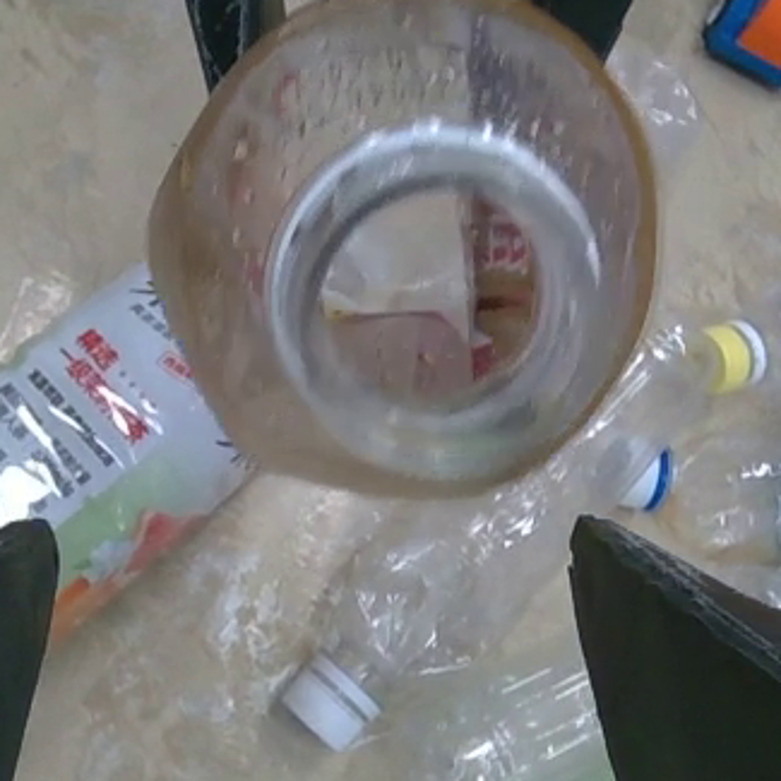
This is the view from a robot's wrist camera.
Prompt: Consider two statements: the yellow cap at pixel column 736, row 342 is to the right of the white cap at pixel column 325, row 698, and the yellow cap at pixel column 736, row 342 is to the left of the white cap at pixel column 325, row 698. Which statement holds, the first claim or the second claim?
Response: the first claim

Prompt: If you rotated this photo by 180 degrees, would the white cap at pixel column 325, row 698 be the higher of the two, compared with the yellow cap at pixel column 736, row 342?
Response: yes

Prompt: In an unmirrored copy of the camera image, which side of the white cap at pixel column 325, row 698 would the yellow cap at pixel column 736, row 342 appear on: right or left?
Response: right

